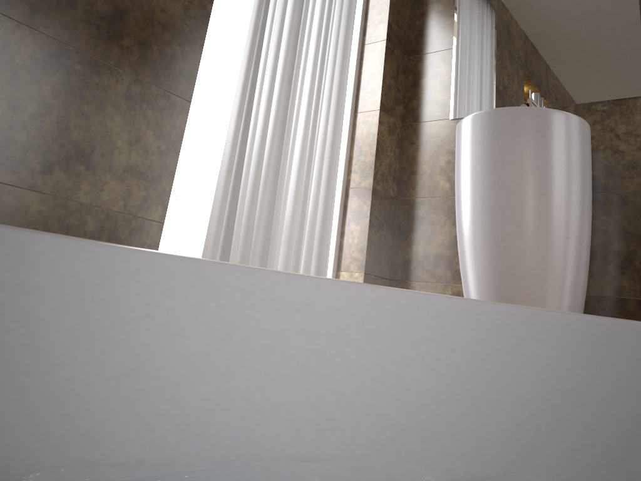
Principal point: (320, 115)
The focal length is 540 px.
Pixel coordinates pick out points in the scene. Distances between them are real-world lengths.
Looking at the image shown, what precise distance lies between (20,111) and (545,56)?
1929 millimetres

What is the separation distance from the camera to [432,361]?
0.44 m

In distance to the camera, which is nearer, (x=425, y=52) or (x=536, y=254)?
(x=536, y=254)

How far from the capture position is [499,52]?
7.83ft

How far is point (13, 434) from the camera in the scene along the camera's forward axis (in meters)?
0.29

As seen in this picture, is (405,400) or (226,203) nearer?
(405,400)

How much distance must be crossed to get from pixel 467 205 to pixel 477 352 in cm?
141

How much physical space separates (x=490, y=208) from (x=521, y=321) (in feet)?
4.26

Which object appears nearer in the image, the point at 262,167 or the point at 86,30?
the point at 86,30

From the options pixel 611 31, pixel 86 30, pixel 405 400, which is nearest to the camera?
pixel 405 400

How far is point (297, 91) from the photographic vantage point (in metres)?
1.91

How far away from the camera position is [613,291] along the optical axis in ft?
5.97

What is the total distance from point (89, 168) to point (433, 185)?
150 centimetres

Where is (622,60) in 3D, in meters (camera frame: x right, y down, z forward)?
(1.15, -0.21, 2.05)

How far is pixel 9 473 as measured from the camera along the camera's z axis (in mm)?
275

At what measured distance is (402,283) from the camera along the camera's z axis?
2.30 m

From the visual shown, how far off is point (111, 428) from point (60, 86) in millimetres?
1120

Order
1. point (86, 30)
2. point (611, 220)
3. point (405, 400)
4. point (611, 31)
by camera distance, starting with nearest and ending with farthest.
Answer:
point (405, 400) < point (86, 30) < point (611, 220) < point (611, 31)

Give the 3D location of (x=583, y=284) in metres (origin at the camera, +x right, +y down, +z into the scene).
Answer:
(0.82, 0.52, 1.68)

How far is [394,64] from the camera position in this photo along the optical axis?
2.60 m

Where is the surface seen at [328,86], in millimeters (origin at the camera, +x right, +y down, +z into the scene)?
(32, -112, 2079)

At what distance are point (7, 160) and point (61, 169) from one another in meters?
0.12

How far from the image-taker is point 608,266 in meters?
1.85
